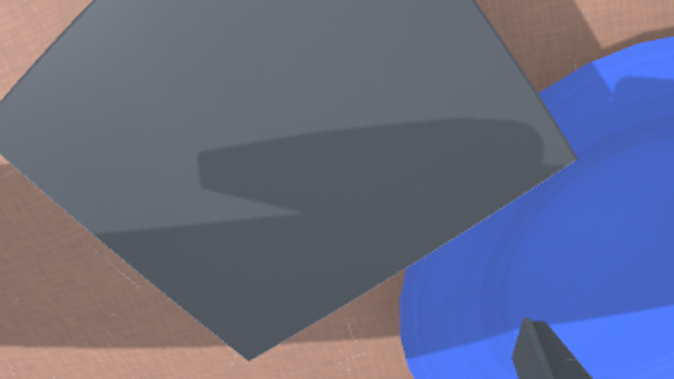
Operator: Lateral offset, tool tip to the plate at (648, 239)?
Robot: 16.5 centimetres to the right
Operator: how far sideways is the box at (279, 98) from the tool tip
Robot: 0.7 centimetres to the right
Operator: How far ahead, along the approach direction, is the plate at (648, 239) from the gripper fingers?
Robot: 12.5 centimetres
